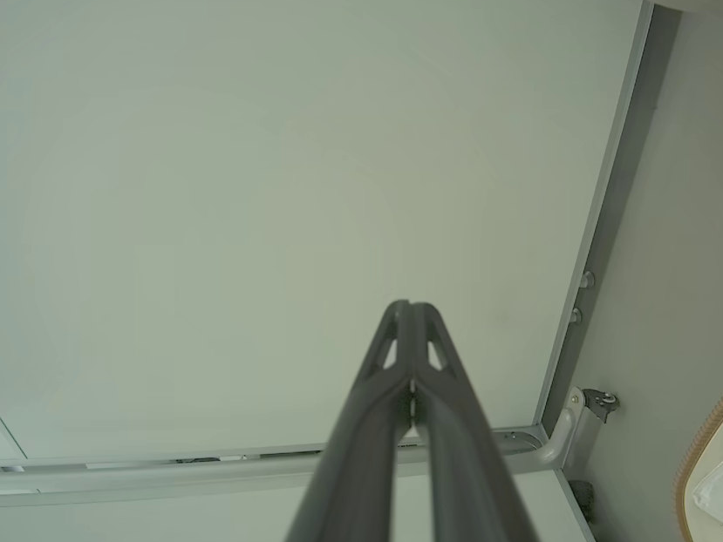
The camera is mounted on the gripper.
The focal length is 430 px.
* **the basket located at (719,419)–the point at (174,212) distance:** 75.4 centimetres.
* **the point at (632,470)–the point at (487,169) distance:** 60.0 centimetres.
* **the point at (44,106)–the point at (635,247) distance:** 94.3 centimetres.
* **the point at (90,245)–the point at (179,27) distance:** 36.9 centimetres.
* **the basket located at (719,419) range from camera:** 37.9 centimetres.
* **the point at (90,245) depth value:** 72.2 centimetres.
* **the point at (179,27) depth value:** 58.4 centimetres.
